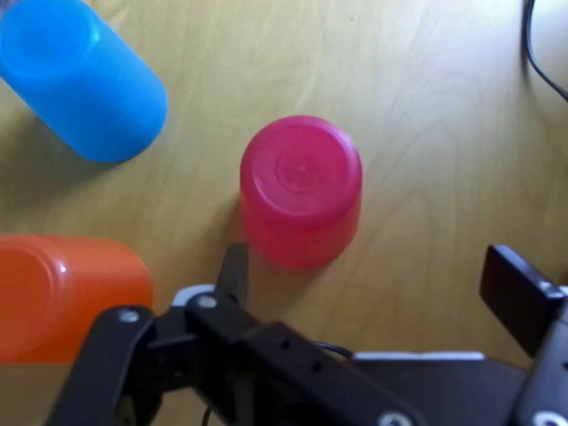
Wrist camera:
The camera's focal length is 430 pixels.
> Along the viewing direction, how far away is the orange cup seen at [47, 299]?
Roughly 18.9cm from the viewpoint.
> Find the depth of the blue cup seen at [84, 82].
Estimated at 22.3cm.
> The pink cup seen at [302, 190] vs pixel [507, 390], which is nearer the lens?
Pixel [507, 390], by the look of it.
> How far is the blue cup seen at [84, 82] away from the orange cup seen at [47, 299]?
approx 11.1cm
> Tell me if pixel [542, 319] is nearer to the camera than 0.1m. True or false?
false
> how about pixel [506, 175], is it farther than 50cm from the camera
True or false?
false
